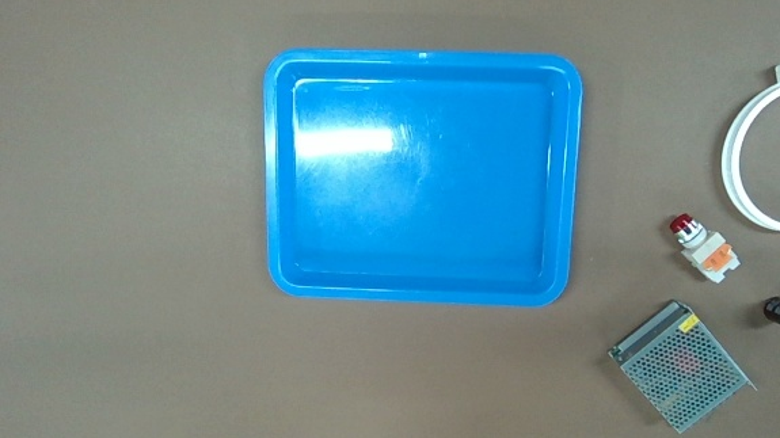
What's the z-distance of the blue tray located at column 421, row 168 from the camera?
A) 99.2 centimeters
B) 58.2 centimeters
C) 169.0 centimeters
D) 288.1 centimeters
B)
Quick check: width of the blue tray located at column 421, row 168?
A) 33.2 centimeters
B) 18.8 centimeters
A)
